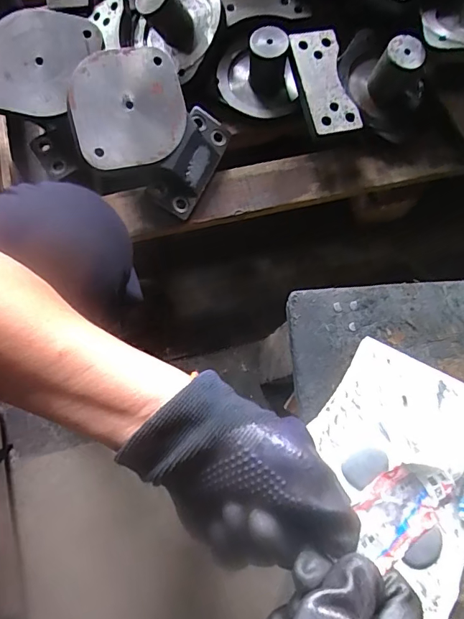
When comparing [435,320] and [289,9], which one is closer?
[435,320]

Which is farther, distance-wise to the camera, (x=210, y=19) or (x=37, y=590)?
(x=37, y=590)

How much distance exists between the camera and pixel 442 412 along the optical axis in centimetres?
34.5

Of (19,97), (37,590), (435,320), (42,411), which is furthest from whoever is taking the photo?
(37,590)

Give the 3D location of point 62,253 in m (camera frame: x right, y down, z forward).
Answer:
(-0.115, -0.038, 0.306)

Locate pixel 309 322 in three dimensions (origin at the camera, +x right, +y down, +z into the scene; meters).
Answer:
(0.065, 0.010, 0.373)

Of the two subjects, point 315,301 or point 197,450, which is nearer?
point 197,450

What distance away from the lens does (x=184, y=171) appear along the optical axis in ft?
1.753

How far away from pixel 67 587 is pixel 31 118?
2.006 feet

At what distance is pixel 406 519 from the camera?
9.53 inches

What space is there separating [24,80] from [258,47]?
0.276m

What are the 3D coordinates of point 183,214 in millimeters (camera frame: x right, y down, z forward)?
(-60, -118, 557)

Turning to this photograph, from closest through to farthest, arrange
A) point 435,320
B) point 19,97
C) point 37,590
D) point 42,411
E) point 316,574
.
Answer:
1. point 316,574
2. point 42,411
3. point 435,320
4. point 19,97
5. point 37,590

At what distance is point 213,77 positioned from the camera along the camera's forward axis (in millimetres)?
572

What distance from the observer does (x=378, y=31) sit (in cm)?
55.9

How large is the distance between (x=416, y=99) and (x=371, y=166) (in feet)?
0.333

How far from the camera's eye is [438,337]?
0.369m

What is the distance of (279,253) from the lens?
0.708 m

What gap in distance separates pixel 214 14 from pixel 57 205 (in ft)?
1.249

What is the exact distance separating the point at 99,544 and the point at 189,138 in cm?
55.5

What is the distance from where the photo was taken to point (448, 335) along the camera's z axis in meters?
0.370

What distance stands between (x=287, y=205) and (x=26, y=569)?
600 millimetres

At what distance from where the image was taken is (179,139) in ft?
1.703
